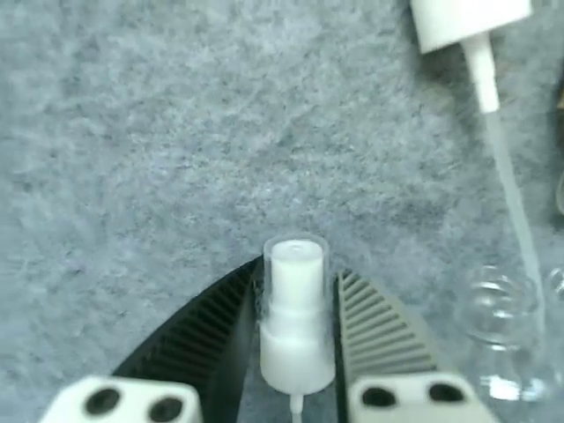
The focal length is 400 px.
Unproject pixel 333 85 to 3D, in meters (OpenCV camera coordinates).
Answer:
(0.017, -0.041, 0.132)

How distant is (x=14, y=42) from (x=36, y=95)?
0.058 feet

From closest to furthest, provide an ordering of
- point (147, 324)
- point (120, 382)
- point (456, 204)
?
point (120, 382), point (456, 204), point (147, 324)

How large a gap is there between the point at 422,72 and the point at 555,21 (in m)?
0.04

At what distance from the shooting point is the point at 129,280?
0.16 metres

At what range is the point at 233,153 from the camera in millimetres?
141

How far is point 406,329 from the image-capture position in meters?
0.10

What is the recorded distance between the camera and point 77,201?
149 millimetres

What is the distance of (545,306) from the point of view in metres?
0.15

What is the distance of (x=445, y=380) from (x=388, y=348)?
0.02 m

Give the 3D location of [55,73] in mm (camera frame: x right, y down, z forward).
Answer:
(-77, -46, 135)

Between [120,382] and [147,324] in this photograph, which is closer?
[120,382]

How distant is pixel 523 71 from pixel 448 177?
40mm

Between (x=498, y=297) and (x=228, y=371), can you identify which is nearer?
(x=228, y=371)

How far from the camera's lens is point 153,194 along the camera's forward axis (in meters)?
0.15

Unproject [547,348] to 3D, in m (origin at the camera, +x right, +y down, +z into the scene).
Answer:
(0.103, 0.054, 0.154)

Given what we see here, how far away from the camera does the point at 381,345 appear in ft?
0.30

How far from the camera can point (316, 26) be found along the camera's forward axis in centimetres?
12.7

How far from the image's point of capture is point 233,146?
0.14 meters

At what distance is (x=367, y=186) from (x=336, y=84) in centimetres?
3.7

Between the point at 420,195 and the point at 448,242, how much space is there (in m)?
0.02

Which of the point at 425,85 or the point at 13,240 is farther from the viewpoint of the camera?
the point at 13,240

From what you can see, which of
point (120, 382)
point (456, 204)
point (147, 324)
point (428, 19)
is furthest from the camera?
point (147, 324)
